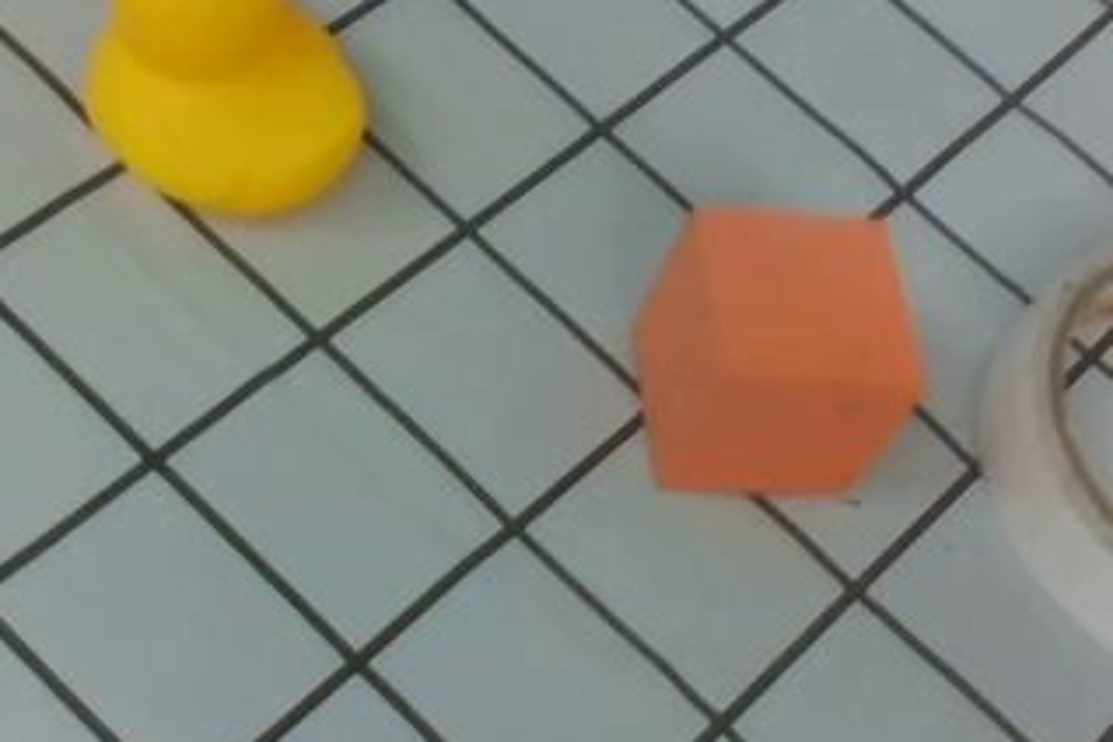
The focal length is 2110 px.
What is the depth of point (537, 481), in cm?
37.4
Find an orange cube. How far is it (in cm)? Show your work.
Location: (771, 348)
Endpoints: (778, 211), (778, 495)
Size in the image = 495 - 211 = 284 px
Actual size ≈ 5.0 cm
Depth = focal length × actual size / size in the image = 2110 × 5.0 / 284 = 37.1 cm
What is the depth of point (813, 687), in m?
0.366
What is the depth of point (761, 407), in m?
0.357
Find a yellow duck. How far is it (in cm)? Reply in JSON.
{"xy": [218, 61], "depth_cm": 36.5}
